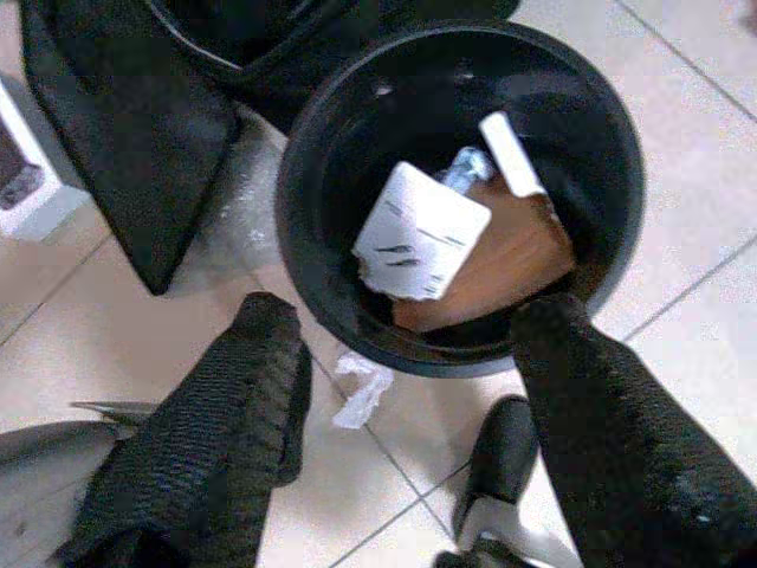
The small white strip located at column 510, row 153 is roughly 2.5 centimetres across.
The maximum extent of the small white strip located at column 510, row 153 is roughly 7.6 centimetres.
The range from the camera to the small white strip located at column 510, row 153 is 40.6 centimetres.
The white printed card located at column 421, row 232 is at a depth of 42.6 centimetres.
